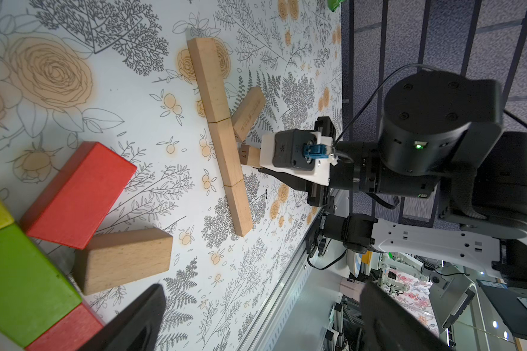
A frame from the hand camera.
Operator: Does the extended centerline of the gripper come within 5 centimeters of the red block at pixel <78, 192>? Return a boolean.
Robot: False
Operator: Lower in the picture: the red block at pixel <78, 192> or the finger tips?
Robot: The finger tips are lower in the picture.
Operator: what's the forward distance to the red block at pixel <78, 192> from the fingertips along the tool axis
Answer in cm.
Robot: In the gripper's forward direction, the gap from the tips to the red block at pixel <78, 192> measures 4 centimeters.
